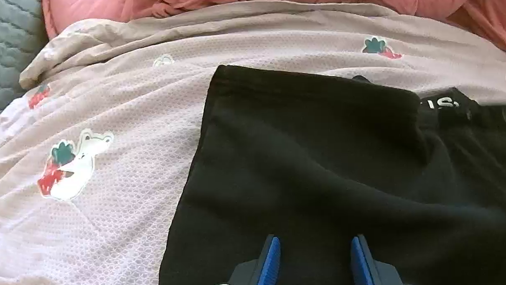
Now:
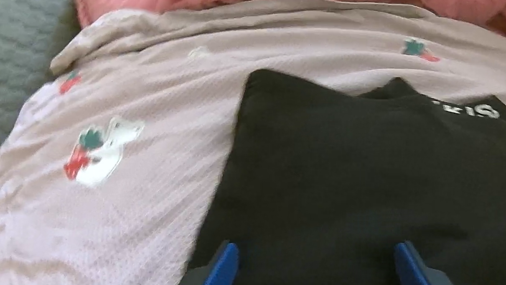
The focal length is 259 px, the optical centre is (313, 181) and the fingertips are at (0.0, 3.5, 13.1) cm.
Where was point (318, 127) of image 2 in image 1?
[281, 128]
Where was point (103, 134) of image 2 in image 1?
[74, 147]
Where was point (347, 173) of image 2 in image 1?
[309, 171]
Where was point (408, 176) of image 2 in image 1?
[368, 170]
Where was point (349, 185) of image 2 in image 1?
[312, 182]
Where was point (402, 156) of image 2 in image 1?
[363, 152]
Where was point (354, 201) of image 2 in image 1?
[318, 197]
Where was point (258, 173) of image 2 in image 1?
[225, 176]
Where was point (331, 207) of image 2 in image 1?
[295, 204]
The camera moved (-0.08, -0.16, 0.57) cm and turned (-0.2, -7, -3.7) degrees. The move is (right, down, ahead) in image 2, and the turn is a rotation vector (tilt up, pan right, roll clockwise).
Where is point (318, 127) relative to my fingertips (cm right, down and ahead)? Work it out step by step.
Same point in image 1: (281, 128)
Lens distortion: small
Corrected for the turn = (281, 128) rotated by (0.2, 7, 3.7) degrees = (316, 126)
Shift in x = 316 - 318 = -2 px, too small to triangulate
Estimated depth ≈ 16.8 cm
Right of the camera = (x - centre x) · depth / focal length = (318 - 313) · 16.8 / 259 = 0.3 cm
Down from the camera = (y - centre y) · depth / focal length = (127 - 181) · 16.8 / 259 = -3.5 cm
From the fingertips = (right, down, depth) - fingertips = (0.3, -3.5, 16.8) - (0.0, 3.5, 13.1) = (0.3, -7.0, 3.7) cm
Between the fingers? no
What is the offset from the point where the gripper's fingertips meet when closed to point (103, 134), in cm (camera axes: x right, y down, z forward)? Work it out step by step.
Same point in image 1: (74, 147)
Lens distortion: too large to triangulate
Estimated depth ≈ 19.7 cm
Right of the camera ≈ -21.5 cm
Down from the camera ≈ -4.8 cm
From the fingertips = (right, down, depth) - fingertips = (-21.5, -4.8, 19.7) - (0.0, 3.5, 13.1) = (-21.5, -8.3, 6.6) cm
Between the fingers? no
